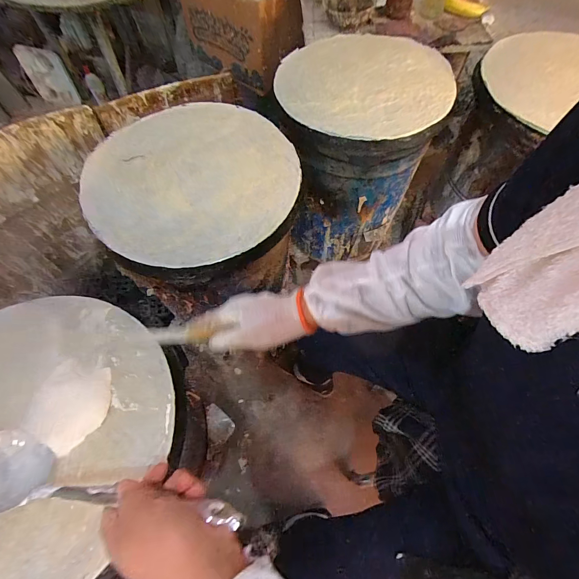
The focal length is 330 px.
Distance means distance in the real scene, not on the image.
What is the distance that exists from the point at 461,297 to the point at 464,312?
0.027 m

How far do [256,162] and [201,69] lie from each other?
1.183 m

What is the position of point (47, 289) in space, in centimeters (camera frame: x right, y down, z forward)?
(-86.5, 0.1, 117.2)

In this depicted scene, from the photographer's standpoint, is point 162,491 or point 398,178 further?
point 398,178

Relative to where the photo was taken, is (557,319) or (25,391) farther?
(25,391)

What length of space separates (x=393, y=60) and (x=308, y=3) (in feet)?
1.431

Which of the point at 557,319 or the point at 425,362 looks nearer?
the point at 557,319

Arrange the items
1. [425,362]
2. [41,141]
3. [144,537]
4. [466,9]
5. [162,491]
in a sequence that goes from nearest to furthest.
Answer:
[144,537] < [162,491] < [425,362] < [41,141] < [466,9]

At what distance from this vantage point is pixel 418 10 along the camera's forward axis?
94.3 centimetres

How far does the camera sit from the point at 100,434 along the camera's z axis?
16.62 inches

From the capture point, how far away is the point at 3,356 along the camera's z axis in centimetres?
47.9

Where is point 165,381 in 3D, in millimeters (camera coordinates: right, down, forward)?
(-174, 130, 460)

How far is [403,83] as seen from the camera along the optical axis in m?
0.719

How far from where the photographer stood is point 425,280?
0.378 meters

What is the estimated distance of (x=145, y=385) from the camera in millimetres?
455

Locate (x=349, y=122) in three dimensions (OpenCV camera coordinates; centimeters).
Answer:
(12.2, -33.8, 66.3)

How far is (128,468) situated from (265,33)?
1.286m

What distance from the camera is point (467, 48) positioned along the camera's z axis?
925mm

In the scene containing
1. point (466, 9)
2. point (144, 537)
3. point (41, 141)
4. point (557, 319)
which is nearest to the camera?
point (557, 319)

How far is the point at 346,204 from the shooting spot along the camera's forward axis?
0.828 meters

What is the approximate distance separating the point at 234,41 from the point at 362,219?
86.6 cm

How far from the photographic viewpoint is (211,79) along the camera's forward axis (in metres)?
0.900

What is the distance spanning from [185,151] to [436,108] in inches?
20.42
